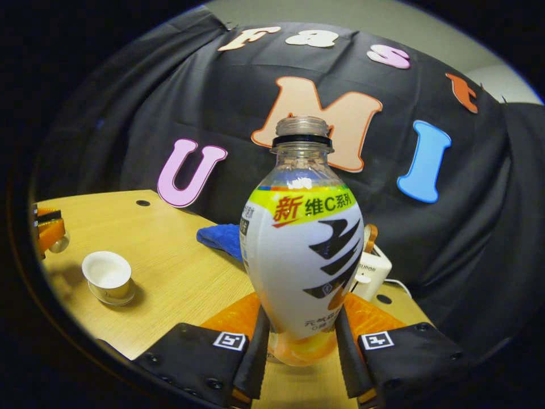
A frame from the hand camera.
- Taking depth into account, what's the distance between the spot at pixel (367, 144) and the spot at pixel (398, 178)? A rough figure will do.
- Approximately 16 centimeters.
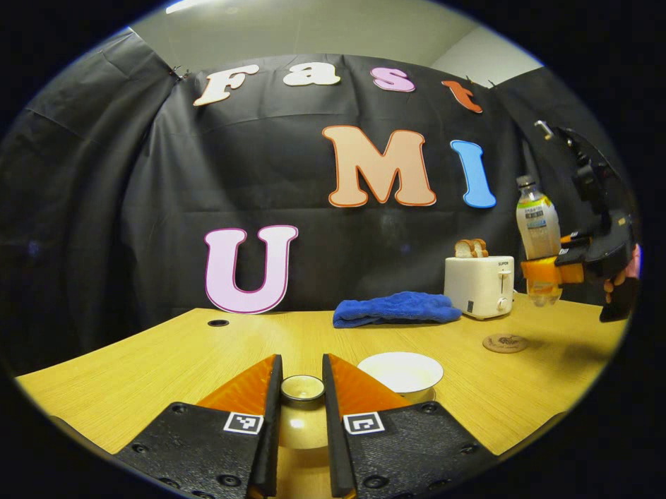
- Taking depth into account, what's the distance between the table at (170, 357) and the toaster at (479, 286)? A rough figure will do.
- Approximately 65 centimeters.
